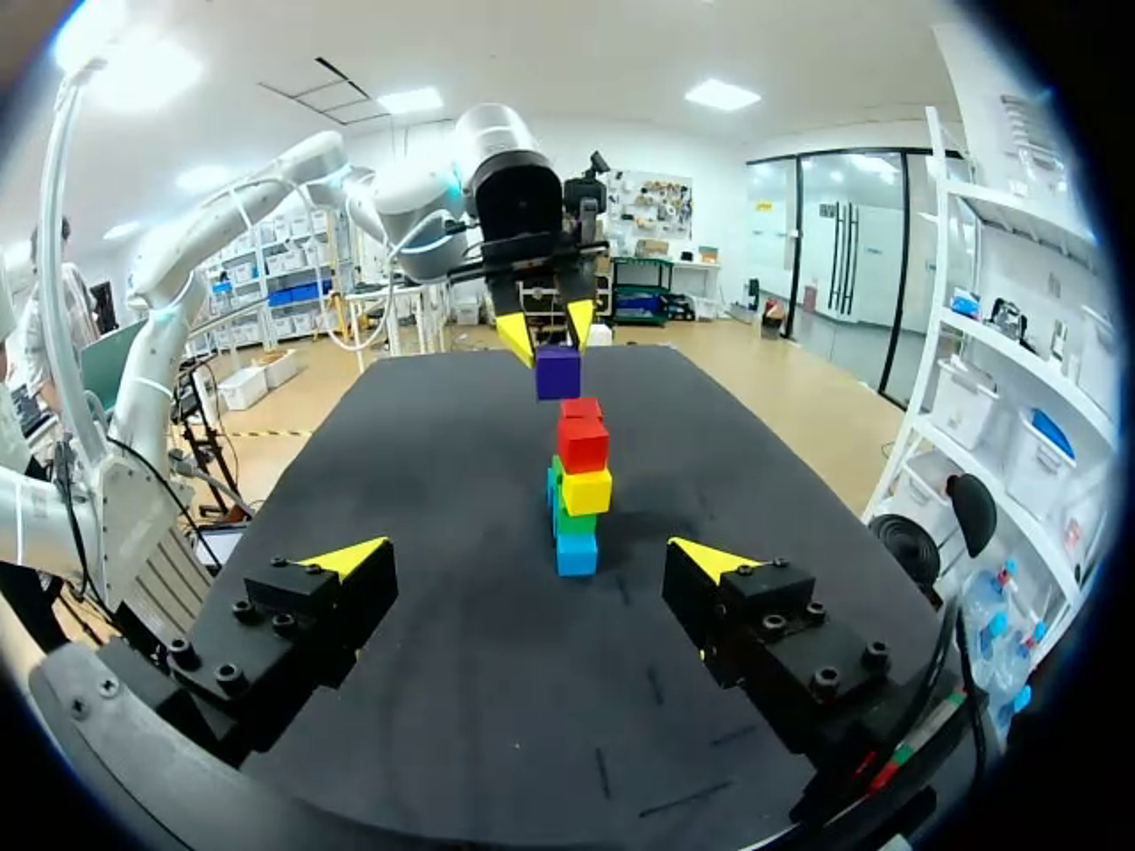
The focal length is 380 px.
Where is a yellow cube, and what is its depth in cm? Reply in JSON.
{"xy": [586, 491], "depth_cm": 26.3}
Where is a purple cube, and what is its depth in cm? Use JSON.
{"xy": [557, 362], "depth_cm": 24.3}
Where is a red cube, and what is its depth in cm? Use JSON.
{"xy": [586, 442], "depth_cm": 25.6}
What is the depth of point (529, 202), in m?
0.258
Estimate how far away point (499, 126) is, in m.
0.322
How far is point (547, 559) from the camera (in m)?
0.303
